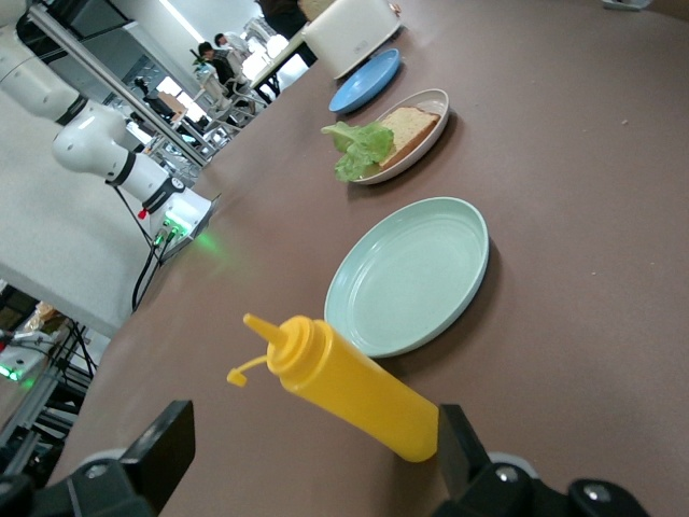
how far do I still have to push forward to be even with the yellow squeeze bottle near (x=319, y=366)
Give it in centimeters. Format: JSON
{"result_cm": 7.6}

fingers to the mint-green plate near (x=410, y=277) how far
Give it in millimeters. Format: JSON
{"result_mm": 292}

